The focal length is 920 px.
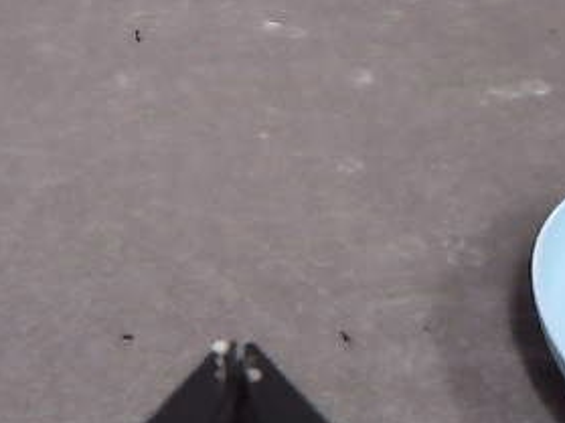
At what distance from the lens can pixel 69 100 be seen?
0.435m

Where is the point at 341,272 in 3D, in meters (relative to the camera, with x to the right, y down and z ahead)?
(0.021, 0.022, 0.335)

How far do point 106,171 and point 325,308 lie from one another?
12.2cm

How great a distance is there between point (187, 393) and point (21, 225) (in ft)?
0.831

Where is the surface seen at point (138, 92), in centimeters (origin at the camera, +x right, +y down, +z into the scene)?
(-7.0, -5.9, 44.6)

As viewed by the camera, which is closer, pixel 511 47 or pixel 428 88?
pixel 428 88

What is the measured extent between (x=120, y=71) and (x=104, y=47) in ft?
0.101

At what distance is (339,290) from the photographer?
327 mm

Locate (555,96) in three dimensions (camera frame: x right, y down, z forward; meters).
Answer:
(0.135, -0.057, 0.462)

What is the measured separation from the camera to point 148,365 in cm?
29.2

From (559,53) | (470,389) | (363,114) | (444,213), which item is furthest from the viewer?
(559,53)

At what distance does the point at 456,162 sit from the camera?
1.327 feet

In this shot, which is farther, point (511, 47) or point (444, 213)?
point (511, 47)

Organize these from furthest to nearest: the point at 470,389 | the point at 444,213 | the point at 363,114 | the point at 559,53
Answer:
the point at 559,53 → the point at 363,114 → the point at 444,213 → the point at 470,389

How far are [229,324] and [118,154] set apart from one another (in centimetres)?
12.0

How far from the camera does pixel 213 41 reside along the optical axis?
498 mm

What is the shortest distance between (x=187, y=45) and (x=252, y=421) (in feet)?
1.335

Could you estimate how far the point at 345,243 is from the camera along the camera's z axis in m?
0.350

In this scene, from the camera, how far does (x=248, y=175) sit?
388mm

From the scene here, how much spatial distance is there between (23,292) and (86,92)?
0.502 feet

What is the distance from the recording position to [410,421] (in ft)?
0.914

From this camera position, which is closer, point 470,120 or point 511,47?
point 470,120

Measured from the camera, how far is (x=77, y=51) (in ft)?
1.578
